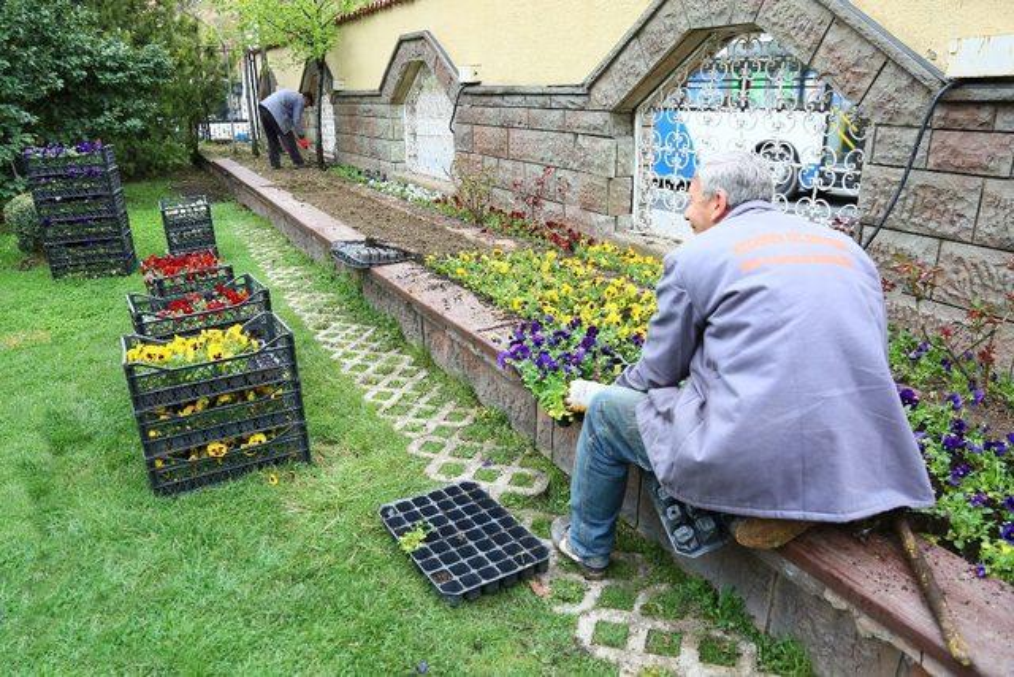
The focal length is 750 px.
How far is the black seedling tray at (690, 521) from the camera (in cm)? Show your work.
Opposite edges: (649, 492), (728, 537)
True size ~ 31.0 cm
Apparent size = sqrt((728 - 649)**2 + (537 - 492)**2) = 91 px
Distance = focal length * true size / apparent size = 750 * 31.0 / 91 = 255.5 cm
